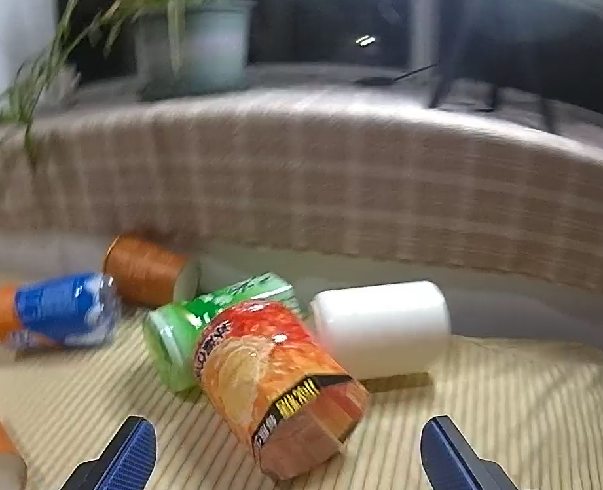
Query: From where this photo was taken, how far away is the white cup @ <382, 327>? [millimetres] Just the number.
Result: 274
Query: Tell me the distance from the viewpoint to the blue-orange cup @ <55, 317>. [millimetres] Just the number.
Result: 305
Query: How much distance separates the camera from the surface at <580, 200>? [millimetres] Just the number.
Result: 288
